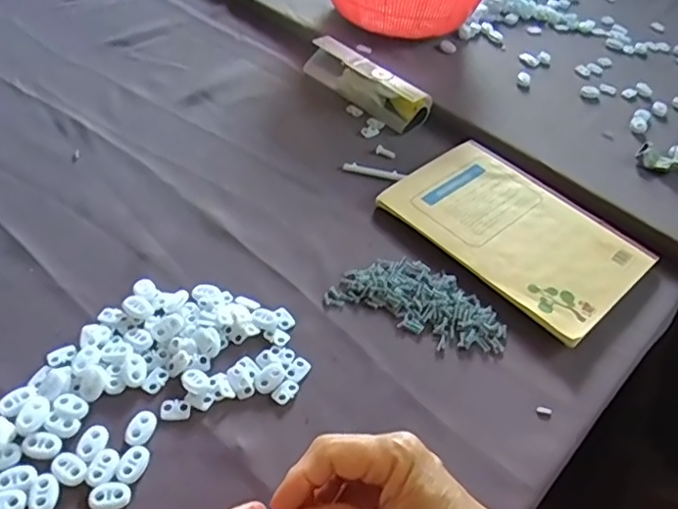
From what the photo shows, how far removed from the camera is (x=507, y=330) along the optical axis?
45.6 centimetres

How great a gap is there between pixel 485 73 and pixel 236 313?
1.513 feet

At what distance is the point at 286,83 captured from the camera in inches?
26.89

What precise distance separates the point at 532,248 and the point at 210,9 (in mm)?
543

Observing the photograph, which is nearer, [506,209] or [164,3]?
[506,209]

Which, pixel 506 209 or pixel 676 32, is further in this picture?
pixel 676 32

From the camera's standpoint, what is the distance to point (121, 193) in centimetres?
52.6

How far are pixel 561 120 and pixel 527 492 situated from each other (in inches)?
16.93

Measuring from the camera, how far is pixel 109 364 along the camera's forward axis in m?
0.399

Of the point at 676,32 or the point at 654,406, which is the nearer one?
the point at 654,406

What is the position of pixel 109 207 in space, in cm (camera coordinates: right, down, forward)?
(-19.8, -4.1, 51.2)

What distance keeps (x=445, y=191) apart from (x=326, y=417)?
0.812 feet

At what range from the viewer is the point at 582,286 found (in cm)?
48.5

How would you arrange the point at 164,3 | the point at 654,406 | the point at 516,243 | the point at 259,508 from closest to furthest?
the point at 259,508 < the point at 516,243 < the point at 654,406 < the point at 164,3

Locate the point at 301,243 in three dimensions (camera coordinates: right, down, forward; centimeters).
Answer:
(-3.2, -1.0, 50.6)

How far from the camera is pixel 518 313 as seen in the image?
0.469 metres

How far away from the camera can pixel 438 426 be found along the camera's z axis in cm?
39.8

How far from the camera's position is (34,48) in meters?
0.685

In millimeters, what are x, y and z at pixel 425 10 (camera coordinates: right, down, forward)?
(97, -275, 667)

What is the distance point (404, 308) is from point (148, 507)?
225 mm

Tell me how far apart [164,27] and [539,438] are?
2.076 ft

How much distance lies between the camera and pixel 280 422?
1.274 feet

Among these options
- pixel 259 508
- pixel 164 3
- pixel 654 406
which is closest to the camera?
pixel 259 508
